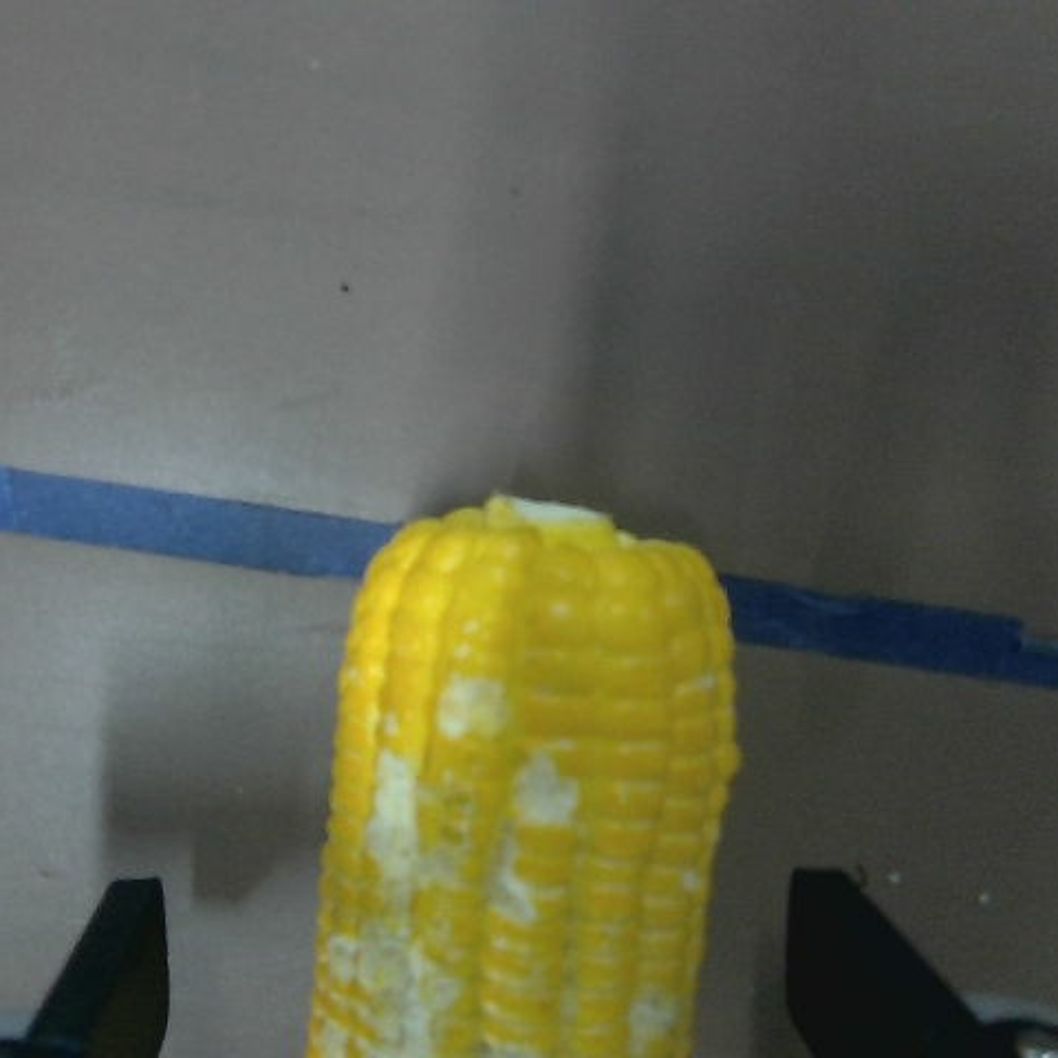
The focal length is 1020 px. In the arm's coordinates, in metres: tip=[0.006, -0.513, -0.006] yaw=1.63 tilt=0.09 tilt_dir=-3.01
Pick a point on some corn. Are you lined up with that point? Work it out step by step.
Corn: at (538, 728)
Where the gripper would land: (468, 899)
Gap right in the image ≈ 0.005 m
Gap up in the image ≈ 0.038 m
Image right, in the arm's axes = (cos(yaw), sin(yaw)) = (cos(1.63), sin(1.63)) = (-0.059, 0.998)
Image up, in the arm's axes = (-sin(yaw), cos(yaw)) = (-0.998, -0.059)
Move = gap right × image right + gap up × image up = 0.005 × (-0.059, 0.998) + 0.038 × (-0.998, -0.059) = (-0.038, 0.003) m
Goal = tip + move = (0.006, -0.513) + (-0.038, 0.003) = (-0.032, -0.510) m
Distance to move = √((-0.038)² + 0.003²) = 0.038 m
Lined up (within 0.02 m)? 0.038 ≥ 0.02, so no
